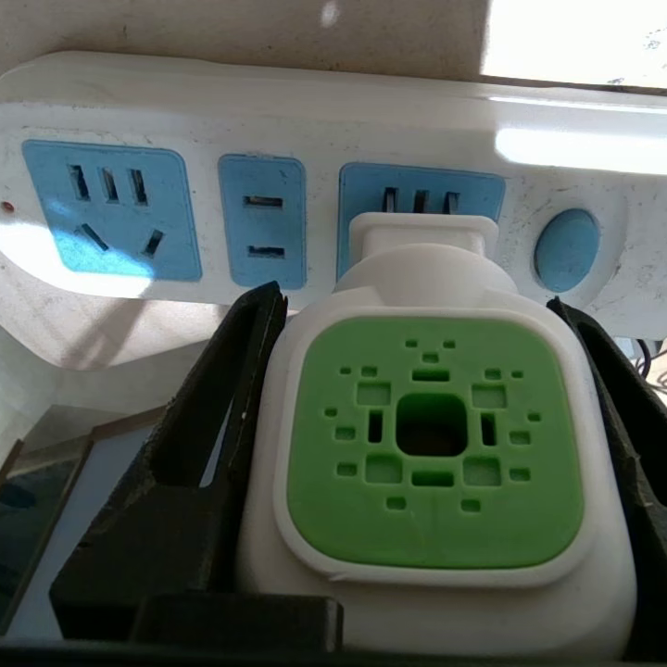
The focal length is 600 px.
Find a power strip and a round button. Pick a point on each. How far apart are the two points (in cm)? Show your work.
Power strip: pixel (172, 177), depth: about 13.8 cm
Round button: pixel (564, 253), depth: about 14.4 cm
Difference in the image plane: about 9.4 cm
Depth difference = 14.4 - 13.8 = 0.6 cm
Total distance = sqrt(difference in the image plane^2 + depth difference^2) = sqrt(9.4^2 + 0.6^2) = 9.4 cm
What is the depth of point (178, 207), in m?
0.143
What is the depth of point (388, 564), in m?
0.074
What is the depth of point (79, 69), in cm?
13.5
